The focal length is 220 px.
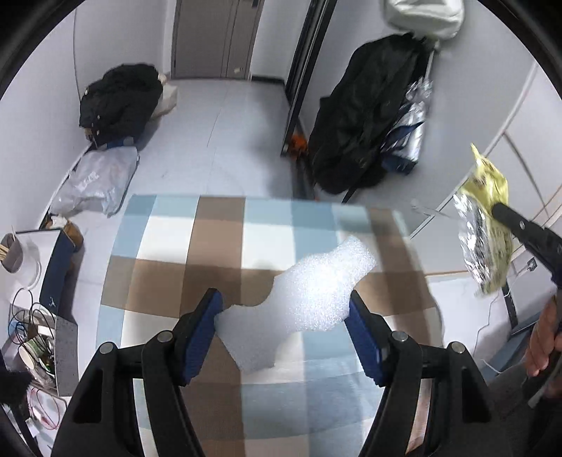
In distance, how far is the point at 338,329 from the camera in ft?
0.72

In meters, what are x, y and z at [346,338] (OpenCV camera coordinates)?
(0.073, 0.109, 0.214)

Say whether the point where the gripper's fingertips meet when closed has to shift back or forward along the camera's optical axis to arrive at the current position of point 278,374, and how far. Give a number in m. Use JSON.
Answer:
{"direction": "forward", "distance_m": 0.050}

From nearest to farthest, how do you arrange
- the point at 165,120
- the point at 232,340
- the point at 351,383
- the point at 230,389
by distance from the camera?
the point at 232,340 → the point at 230,389 → the point at 351,383 → the point at 165,120

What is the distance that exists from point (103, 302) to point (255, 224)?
209mm

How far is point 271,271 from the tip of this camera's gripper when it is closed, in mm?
110

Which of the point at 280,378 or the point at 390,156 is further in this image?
the point at 390,156

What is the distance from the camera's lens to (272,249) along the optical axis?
10.03 inches

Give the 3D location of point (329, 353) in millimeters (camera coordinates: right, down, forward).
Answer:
(52, 120, 202)

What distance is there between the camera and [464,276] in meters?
0.85

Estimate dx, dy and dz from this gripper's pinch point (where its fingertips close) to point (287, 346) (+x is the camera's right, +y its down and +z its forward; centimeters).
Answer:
(0.7, 7.2, 6.8)

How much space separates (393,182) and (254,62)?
208.2 cm

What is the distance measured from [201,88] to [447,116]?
191.4 cm

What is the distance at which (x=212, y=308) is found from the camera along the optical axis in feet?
0.30

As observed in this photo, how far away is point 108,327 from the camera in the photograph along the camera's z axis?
158 mm

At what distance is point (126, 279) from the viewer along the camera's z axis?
19.2 centimetres

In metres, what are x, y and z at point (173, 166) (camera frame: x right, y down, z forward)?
(-0.492, -0.337, 0.873)

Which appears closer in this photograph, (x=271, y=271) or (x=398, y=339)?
(x=398, y=339)

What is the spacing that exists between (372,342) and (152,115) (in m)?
1.50

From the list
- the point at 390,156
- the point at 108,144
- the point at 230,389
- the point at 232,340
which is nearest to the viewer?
the point at 232,340

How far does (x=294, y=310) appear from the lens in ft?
0.28

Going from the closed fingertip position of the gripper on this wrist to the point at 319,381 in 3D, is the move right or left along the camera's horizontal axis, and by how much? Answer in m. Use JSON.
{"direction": "right", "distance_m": 0.040}

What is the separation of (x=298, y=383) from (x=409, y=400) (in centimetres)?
17.4

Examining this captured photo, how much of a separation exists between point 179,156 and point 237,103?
2.558 feet

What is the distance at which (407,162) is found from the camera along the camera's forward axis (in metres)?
0.36

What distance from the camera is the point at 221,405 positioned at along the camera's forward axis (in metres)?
0.15

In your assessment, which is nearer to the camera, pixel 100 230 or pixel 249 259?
pixel 249 259
